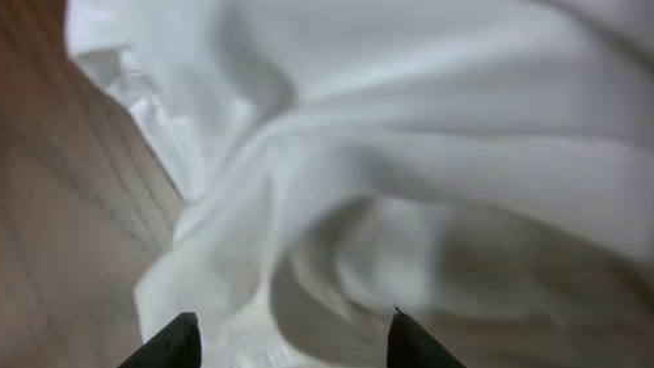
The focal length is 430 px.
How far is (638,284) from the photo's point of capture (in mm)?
156

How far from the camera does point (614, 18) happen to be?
0.147 m

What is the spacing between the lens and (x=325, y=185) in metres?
0.158

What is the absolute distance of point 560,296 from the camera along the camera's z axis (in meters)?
0.162

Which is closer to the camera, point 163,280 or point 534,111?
point 534,111

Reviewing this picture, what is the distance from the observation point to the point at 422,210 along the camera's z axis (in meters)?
0.163

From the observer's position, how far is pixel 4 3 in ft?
0.586

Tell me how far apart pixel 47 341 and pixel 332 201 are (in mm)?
166

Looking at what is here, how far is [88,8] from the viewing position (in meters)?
0.158

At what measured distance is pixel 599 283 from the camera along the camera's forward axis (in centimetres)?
15.9

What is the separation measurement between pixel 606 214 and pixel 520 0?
79mm

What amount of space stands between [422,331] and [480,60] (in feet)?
0.340

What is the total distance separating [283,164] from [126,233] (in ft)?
0.269

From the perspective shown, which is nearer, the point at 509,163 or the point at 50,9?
the point at 509,163

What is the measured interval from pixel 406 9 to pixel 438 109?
3.6cm

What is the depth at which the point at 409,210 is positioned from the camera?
16.3 centimetres

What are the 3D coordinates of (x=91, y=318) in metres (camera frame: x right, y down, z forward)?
(-0.114, 0.065, 0.195)

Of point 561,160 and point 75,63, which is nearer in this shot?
point 561,160

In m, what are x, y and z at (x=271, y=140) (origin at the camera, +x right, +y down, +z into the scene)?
(-0.021, -0.016, 0.161)

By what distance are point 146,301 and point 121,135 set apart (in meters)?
0.075

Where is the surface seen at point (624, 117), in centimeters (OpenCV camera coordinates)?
(9.9, -2.2, 15.0)
